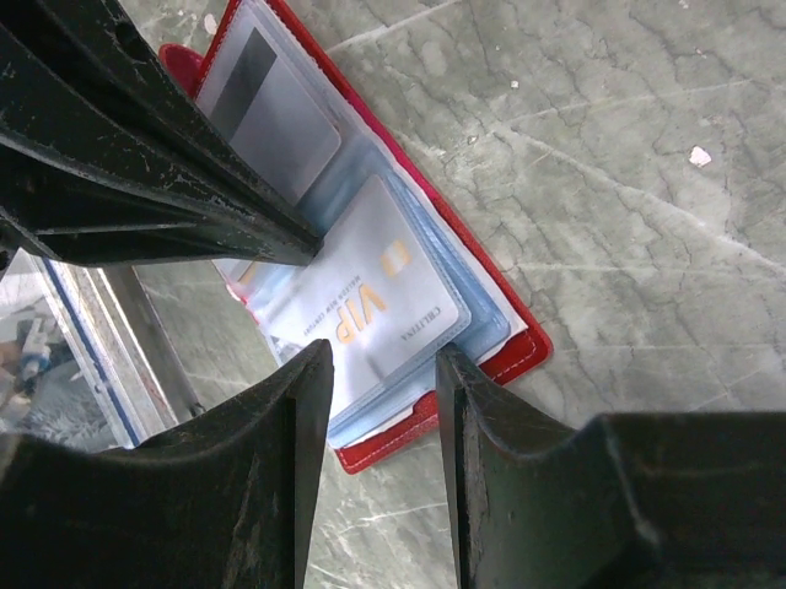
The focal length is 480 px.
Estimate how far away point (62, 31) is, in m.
0.103
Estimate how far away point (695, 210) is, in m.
0.112
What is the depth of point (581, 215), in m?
0.126
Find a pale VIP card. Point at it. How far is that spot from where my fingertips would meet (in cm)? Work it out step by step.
Where the fingertips would meet: at (392, 345), depth ≈ 14.9 cm
Pale VIP card: at (372, 295), depth ≈ 15.8 cm
Ahead = object depth - fingertip depth = 15.8 - 14.9 = 0.9 cm
Right of the fingertips ≈ -0.7 cm
Down from the fingertips ≈ -1.5 cm
Straight-line distance = √(ahead² + right² + down²) = √(0.9² + (-0.7)² + (-1.5)²) = 1.9 cm
